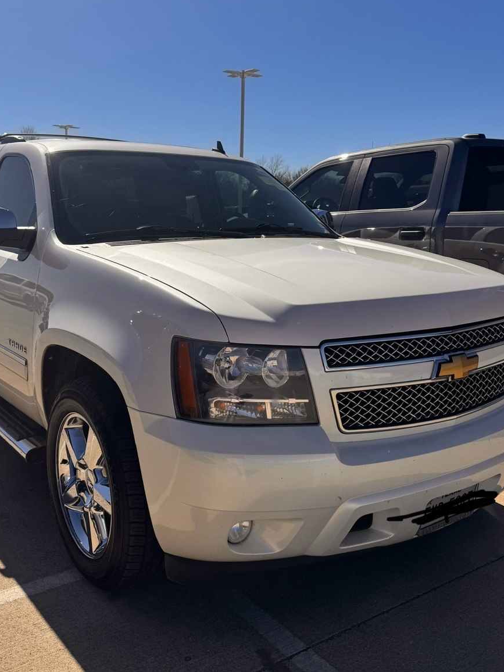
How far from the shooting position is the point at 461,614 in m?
2.70

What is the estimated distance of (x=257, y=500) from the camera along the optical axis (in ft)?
6.98

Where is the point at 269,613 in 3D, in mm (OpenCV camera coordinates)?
(65, 1058, 2690)

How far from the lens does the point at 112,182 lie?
11.2 ft

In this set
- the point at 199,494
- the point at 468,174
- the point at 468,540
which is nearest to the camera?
the point at 199,494

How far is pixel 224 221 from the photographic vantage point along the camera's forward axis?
11.9ft

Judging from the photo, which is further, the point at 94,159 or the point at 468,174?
the point at 468,174

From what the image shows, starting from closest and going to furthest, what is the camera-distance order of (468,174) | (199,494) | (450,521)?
(199,494), (450,521), (468,174)

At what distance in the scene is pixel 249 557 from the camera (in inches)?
88.5

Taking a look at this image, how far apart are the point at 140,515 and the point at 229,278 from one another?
0.89 metres

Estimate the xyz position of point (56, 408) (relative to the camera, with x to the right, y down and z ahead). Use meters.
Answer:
(-0.82, 0.30, 2.86)

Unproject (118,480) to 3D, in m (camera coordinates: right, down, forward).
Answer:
(-0.47, 0.50, 2.41)

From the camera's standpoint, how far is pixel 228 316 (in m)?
2.17

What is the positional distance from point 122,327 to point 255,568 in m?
0.92

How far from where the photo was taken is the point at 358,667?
2382 millimetres

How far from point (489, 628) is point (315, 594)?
648 millimetres

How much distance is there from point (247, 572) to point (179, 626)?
0.51 metres

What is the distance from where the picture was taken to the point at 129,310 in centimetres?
238

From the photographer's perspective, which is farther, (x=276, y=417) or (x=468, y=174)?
(x=468, y=174)

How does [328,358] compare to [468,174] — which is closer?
[328,358]

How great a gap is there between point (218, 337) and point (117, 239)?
115 centimetres

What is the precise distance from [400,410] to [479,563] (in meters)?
1.13

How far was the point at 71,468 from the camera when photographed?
285 centimetres
